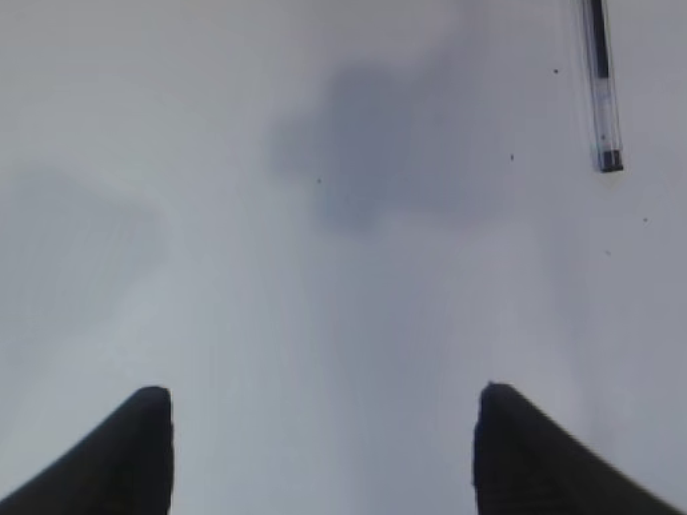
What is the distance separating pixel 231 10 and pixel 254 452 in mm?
180

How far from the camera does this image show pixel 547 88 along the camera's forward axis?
11.20 inches

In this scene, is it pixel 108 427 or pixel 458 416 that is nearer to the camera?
pixel 108 427

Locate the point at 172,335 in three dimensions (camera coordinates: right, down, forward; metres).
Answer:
(-0.069, 0.032, 0.262)

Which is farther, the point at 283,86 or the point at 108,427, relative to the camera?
the point at 283,86

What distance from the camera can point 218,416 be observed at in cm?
26.6

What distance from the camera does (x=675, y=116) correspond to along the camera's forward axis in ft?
0.961

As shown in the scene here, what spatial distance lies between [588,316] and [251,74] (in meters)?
0.176

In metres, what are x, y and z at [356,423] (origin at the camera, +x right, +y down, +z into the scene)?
(0.005, 0.069, 0.274)

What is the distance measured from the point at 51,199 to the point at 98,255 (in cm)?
2.8

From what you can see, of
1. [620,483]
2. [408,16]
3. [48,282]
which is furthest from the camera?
[408,16]

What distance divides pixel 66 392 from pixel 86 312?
0.033 m

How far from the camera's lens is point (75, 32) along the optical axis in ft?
0.839

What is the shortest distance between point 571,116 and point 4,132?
0.761ft

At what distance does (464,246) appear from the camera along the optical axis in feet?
0.918

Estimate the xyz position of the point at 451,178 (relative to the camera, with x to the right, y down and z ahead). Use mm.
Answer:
(45, -33, 279)

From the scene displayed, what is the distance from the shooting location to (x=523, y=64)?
0.928 ft

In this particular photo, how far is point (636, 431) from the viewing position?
0.292m

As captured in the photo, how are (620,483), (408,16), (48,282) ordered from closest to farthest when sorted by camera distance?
(620,483) < (48,282) < (408,16)

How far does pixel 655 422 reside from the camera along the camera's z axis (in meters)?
0.293

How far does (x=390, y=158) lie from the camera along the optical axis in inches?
10.82

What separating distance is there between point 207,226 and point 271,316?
0.045 meters
